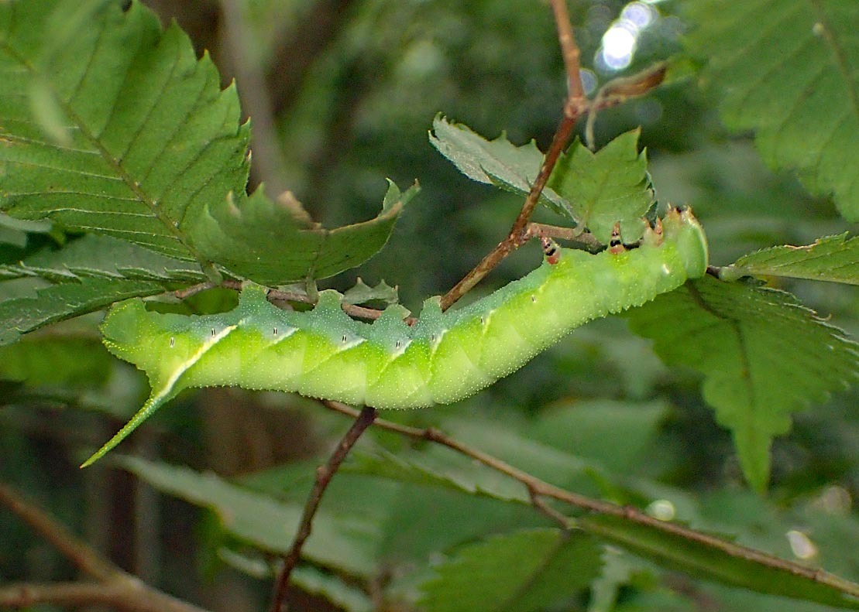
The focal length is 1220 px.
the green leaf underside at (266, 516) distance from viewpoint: 7 inches
